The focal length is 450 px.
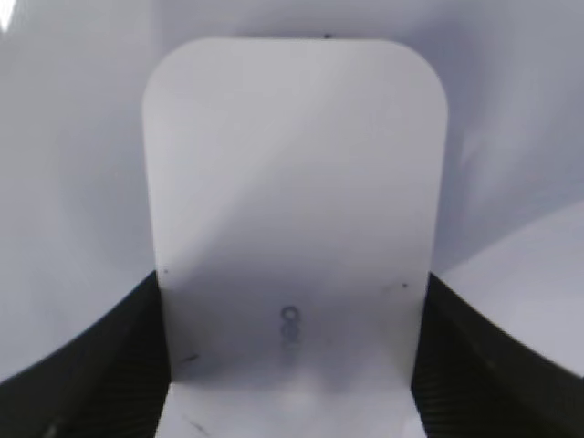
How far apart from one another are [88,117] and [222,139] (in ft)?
0.169

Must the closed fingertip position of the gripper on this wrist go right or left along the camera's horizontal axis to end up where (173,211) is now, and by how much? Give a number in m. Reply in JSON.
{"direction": "left", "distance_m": 0.025}

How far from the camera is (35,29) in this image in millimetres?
113

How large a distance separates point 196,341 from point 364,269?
44 millimetres

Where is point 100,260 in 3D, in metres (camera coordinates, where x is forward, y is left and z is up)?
(0.142, 0.061, -0.018)

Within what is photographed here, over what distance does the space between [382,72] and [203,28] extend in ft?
0.159

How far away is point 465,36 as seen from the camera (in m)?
0.107

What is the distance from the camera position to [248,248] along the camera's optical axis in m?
0.099

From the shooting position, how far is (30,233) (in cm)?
14.0

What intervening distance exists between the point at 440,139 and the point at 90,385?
0.076 metres

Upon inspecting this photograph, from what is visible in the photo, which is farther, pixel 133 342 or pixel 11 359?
pixel 11 359

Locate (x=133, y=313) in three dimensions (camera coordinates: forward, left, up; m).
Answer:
(0.091, 0.032, -0.022)

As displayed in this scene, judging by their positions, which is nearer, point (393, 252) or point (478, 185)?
point (393, 252)

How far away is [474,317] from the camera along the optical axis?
0.300 ft

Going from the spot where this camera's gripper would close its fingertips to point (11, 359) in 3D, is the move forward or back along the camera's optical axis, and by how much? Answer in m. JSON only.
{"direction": "forward", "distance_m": 0.042}

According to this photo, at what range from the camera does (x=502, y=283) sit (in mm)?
135

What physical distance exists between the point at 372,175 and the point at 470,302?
0.069 metres

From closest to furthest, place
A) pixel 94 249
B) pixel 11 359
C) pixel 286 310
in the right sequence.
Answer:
pixel 286 310, pixel 94 249, pixel 11 359

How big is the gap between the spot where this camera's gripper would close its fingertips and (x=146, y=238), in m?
0.049

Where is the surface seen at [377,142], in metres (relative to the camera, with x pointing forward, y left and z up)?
(0.092, -0.017, 0.012)

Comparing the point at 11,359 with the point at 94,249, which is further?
the point at 11,359

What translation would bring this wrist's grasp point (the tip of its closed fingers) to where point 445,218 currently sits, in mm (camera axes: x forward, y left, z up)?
(6, -44, 21)

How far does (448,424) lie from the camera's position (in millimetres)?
88

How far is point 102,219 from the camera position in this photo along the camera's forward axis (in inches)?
5.35

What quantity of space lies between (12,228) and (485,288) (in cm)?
14.6

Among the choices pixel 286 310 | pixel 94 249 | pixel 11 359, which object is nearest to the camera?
pixel 286 310

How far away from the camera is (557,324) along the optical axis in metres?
0.139
